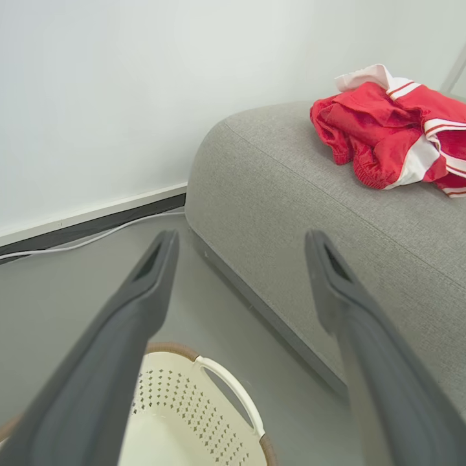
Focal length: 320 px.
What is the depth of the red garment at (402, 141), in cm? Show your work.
Real span ≈ 12.9 cm
Edge pixels: (382, 188), (427, 88)
Span in the image = √((427 - 382)² + (188 - 88)²) = 110 px
Distance from the camera = focal length × real span / span in the image = 320 × 12.9 / 110 = 37.5 cm
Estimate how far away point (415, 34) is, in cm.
100.8
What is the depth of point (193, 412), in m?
0.396
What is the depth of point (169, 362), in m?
0.371
